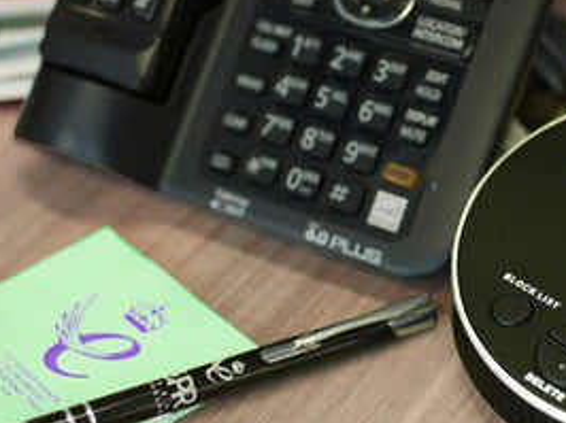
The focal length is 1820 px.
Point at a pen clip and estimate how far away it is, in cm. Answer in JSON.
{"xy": [386, 315], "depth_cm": 48.0}
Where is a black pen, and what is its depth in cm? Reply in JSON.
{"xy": [196, 385], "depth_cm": 46.0}
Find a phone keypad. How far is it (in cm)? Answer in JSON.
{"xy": [352, 75], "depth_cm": 50.7}
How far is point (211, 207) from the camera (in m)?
0.51
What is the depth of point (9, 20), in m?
0.58
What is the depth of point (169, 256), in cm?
50.9
